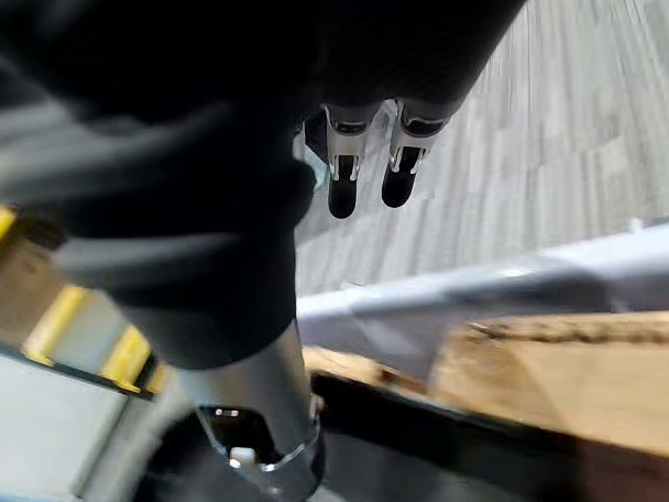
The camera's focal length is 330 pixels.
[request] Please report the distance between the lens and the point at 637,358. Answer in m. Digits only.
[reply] 0.074
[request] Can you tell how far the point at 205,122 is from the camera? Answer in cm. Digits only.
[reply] 4.8
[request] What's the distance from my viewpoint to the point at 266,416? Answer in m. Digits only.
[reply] 0.075
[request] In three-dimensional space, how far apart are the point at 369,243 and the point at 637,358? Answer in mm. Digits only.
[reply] 952
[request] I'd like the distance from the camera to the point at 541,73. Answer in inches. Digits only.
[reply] 34.4
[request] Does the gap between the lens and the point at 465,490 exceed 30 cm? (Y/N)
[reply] N
